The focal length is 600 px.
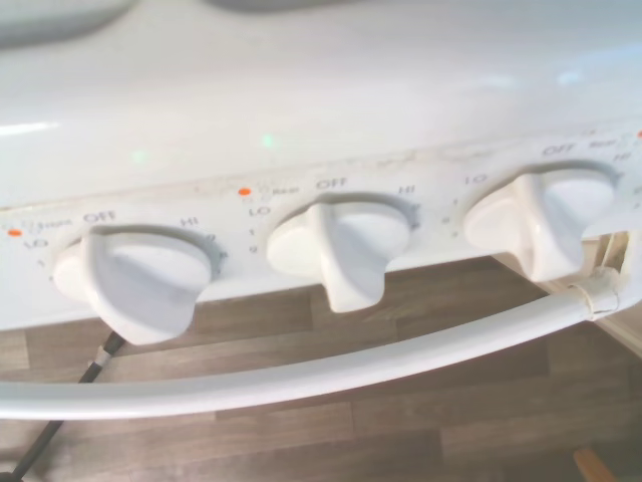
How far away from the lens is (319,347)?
1.084 meters

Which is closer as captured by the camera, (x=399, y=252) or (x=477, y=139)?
(x=477, y=139)

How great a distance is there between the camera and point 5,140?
149 millimetres

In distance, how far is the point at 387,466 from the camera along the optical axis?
109.5 cm

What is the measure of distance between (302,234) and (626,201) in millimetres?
124

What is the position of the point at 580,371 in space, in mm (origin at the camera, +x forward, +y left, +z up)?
(1109, -458, -231)

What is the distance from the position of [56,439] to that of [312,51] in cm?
110.9

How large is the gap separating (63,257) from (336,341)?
91.8 cm

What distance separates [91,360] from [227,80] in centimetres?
103.7

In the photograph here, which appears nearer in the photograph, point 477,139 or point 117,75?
point 117,75

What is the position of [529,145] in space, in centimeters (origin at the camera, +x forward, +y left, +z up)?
(18.0, -6.0, 3.0)

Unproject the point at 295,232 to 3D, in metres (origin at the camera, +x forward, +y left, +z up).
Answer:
(0.189, 0.011, 0.004)

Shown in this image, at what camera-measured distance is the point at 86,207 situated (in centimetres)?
17.6

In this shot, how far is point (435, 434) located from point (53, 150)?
104.7cm

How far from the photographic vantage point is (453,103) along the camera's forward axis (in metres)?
0.158

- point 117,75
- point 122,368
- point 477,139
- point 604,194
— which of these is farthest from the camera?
point 122,368

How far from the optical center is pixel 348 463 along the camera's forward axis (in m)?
1.092

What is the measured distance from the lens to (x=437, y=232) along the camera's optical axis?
224 millimetres

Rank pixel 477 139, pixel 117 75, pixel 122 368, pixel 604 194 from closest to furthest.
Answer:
pixel 117 75
pixel 477 139
pixel 604 194
pixel 122 368

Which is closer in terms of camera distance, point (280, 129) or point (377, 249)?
point (280, 129)

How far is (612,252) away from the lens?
0.298 meters

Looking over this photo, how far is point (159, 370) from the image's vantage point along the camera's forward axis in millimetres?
1073

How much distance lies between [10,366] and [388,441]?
68.5 centimetres
